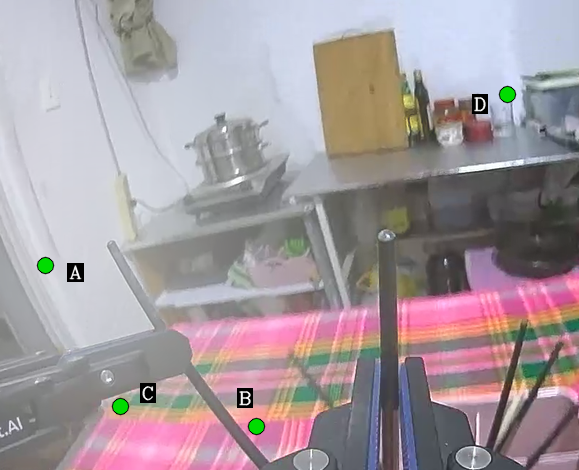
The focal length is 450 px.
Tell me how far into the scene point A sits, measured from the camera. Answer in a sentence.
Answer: Seen from the camera, point A lies at a depth of 1.29 m.
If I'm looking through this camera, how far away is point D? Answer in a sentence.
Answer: The distance between the camera and point D comes out to 1.44 m.
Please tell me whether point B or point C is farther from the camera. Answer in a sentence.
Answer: Looking at point B and point C, the one further back is point C.
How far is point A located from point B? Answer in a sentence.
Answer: A string stretched from point A to point B would measure 1.09 m.
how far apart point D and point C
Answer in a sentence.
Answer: The actual distance between point D and point C is close to 1.54 m.
